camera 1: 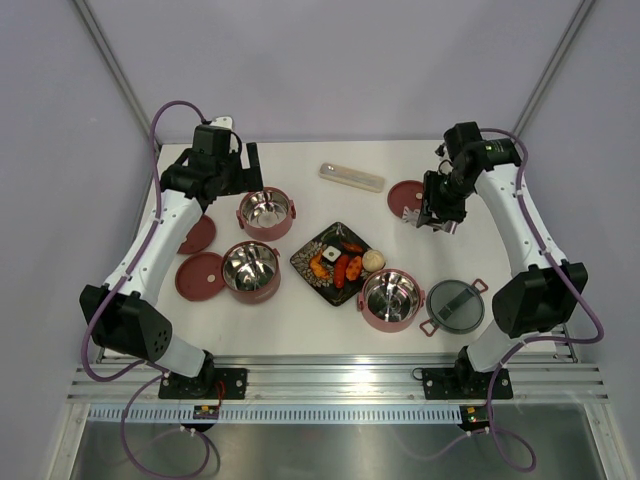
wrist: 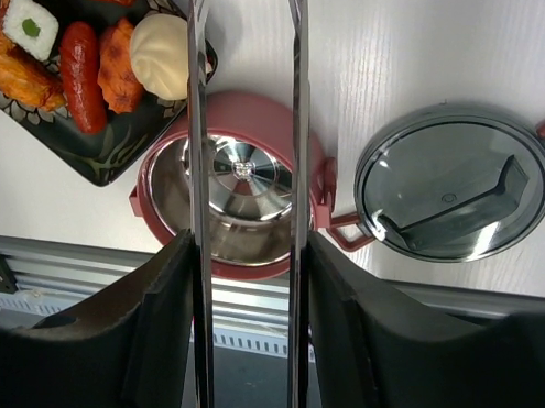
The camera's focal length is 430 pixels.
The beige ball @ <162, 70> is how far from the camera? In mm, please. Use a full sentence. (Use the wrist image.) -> The range from the camera to the beige ball @ <162, 70> is 283mm.
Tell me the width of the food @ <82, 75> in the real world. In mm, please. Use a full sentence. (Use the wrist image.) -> A grasp on the food @ <82, 75> requires a jaw opening of about 28mm.
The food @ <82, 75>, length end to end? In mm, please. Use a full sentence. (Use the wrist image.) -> The overall length of the food @ <82, 75> works out to 90mm.
